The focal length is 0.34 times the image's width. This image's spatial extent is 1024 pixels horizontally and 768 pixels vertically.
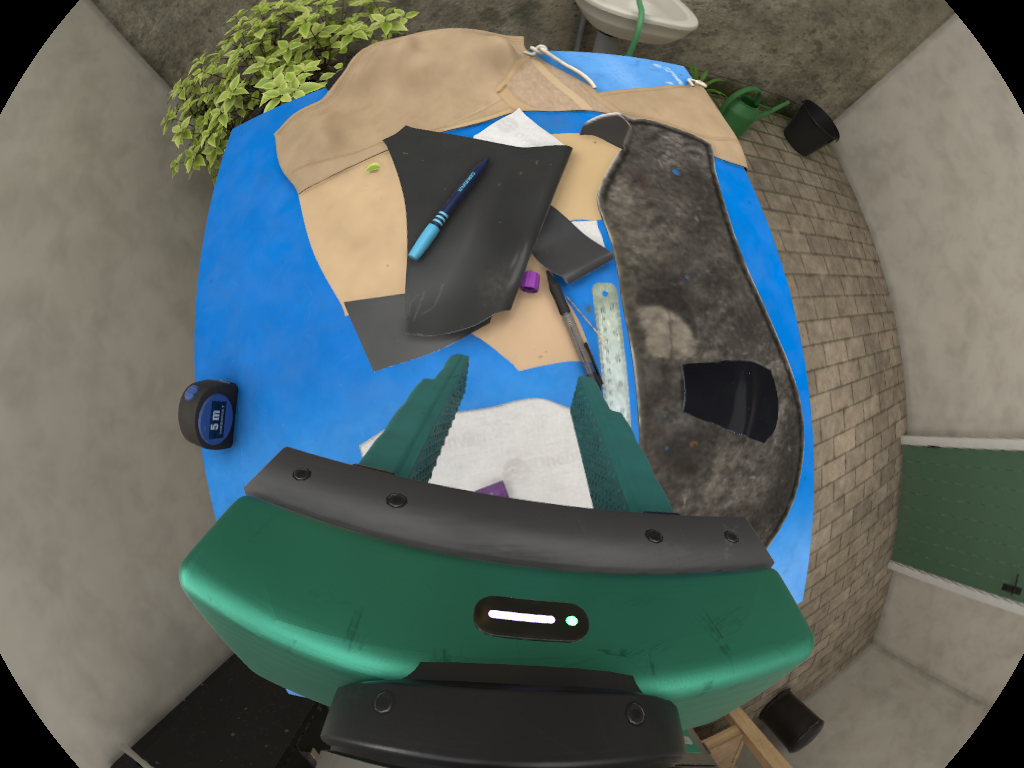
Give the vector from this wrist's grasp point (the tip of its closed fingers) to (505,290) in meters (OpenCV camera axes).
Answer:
(-0.011, -0.082, 0.090)

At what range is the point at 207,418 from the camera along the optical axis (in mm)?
250

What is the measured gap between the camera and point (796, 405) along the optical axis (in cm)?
32.2

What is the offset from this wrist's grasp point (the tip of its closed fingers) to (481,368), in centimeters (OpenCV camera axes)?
(-3.3, -1.4, 10.5)

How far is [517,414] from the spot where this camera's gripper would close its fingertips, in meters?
0.107

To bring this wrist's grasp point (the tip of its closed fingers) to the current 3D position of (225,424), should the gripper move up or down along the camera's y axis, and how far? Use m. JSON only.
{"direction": "down", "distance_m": 0.043}

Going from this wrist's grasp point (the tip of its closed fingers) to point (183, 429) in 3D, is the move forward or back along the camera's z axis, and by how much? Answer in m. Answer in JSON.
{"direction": "forward", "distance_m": 0.028}

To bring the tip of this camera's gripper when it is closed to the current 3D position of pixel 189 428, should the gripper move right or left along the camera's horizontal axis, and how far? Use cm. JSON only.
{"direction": "left", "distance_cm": 32.0}

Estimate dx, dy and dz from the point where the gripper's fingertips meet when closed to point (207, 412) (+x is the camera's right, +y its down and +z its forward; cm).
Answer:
(-30.4, 2.8, 4.1)

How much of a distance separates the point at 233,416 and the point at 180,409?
6.7cm

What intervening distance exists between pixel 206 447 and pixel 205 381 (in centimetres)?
6.9

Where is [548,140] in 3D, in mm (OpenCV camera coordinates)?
(42, -278, 330)

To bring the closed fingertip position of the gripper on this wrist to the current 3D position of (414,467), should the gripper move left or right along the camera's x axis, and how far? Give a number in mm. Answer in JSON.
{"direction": "left", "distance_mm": 35}

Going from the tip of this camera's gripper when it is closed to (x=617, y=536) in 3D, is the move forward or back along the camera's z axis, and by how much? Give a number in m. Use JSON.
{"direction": "back", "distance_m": 0.138}

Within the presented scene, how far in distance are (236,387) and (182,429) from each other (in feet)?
0.261

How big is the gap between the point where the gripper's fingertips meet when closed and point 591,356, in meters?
0.126

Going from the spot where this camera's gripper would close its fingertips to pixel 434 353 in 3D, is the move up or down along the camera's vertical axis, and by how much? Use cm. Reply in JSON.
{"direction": "up", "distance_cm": 2.8}

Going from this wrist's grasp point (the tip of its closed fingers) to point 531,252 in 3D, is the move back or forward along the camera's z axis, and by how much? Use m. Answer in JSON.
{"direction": "forward", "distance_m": 0.092}

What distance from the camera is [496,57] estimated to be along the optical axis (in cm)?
30.9

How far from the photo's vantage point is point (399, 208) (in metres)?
0.320
